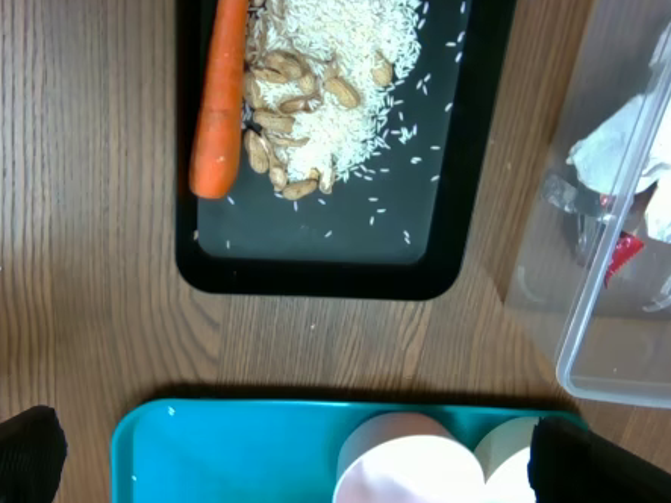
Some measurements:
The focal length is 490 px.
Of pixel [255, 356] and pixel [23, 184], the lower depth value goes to pixel [23, 184].
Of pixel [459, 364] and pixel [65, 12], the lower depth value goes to pixel [65, 12].
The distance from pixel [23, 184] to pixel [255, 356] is 20 cm.
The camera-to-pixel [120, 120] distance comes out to 30 cm.
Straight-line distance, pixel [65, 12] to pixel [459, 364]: 37 cm.
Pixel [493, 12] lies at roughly 31 cm from the camera.
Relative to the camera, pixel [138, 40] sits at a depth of 29 cm.
